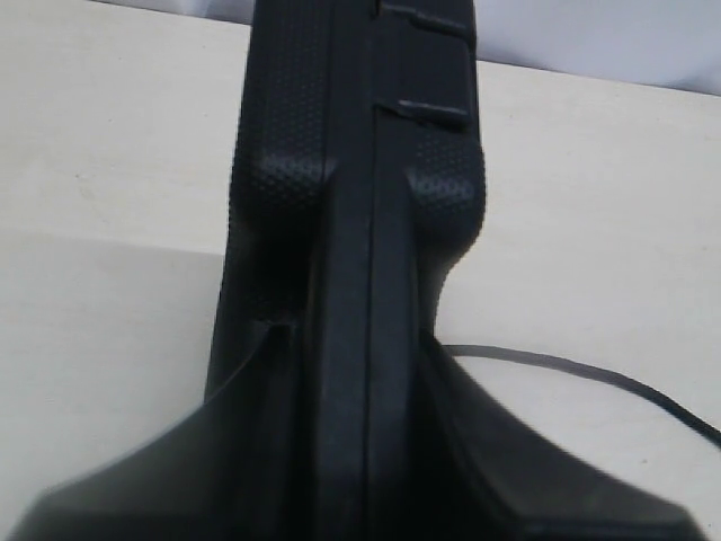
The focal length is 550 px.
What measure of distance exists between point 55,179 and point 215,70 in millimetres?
136

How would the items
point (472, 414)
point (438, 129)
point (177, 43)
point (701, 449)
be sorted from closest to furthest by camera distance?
point (472, 414)
point (438, 129)
point (701, 449)
point (177, 43)

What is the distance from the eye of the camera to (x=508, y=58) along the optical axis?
474 millimetres

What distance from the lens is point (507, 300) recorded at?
14.33 inches

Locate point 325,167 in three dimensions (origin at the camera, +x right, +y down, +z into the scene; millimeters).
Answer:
(-7, -16, 111)

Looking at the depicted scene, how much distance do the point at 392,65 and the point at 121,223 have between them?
261 mm

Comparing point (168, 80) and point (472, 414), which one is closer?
point (472, 414)

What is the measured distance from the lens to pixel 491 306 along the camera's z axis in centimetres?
36.0

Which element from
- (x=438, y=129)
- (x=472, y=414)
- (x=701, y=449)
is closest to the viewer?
(x=472, y=414)

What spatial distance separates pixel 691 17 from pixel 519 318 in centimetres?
27.8

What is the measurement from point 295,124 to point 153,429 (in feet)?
0.755

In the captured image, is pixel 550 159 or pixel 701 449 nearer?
pixel 701 449

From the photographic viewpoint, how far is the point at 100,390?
29.1 cm

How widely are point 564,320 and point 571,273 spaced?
37 millimetres

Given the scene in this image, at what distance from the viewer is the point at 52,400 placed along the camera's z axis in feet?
0.934

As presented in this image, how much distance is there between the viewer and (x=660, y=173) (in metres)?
0.446

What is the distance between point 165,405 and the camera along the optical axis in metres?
0.294

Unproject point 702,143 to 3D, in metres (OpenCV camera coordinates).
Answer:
(0.290, -0.086, 0.472)

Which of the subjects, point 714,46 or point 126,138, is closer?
point 126,138

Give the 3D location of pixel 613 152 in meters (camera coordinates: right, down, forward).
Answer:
(0.204, -0.074, 0.447)

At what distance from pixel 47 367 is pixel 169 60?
0.229 metres

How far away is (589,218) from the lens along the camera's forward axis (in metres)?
0.410

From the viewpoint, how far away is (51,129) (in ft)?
1.177
